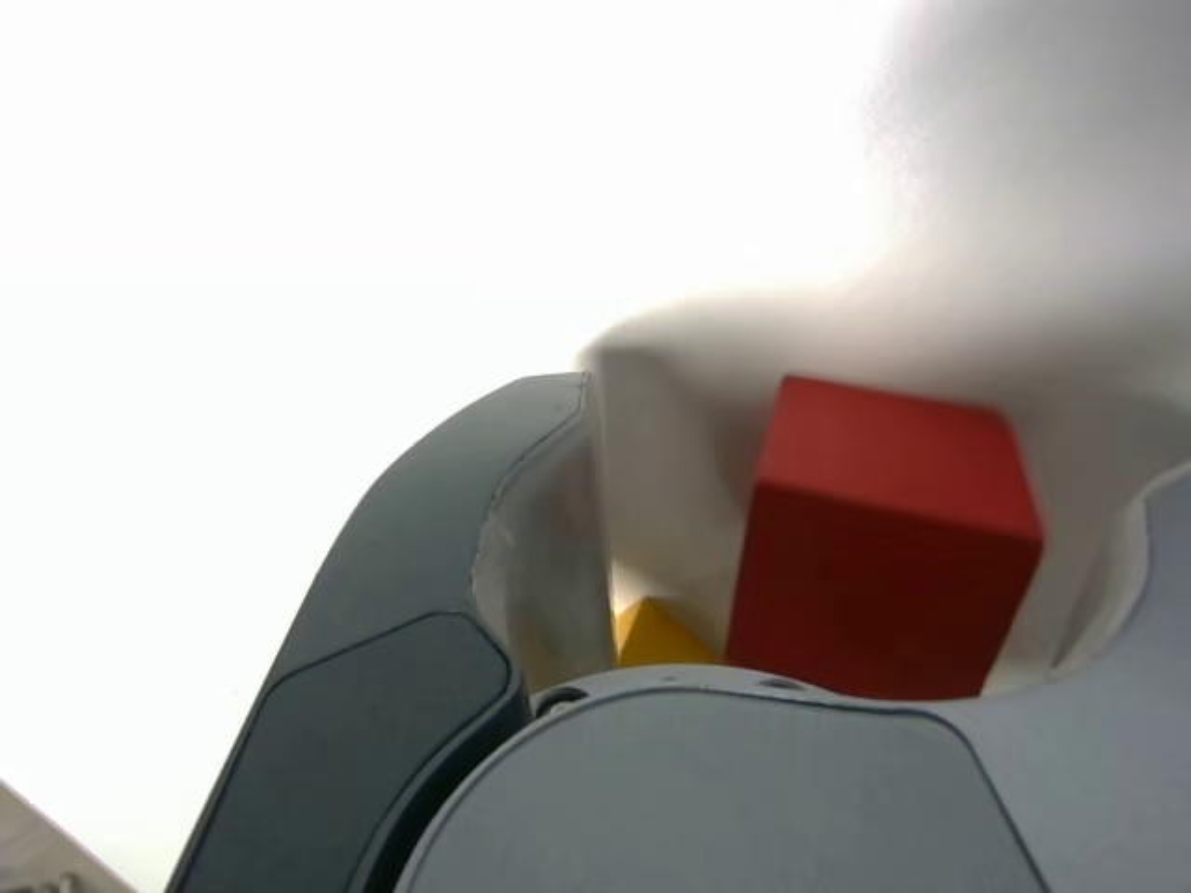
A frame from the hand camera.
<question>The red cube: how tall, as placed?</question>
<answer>40 mm</answer>
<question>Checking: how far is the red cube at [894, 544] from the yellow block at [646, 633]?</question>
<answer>82 mm</answer>
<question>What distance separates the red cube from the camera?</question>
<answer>106 mm</answer>
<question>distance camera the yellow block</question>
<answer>176 mm</answer>
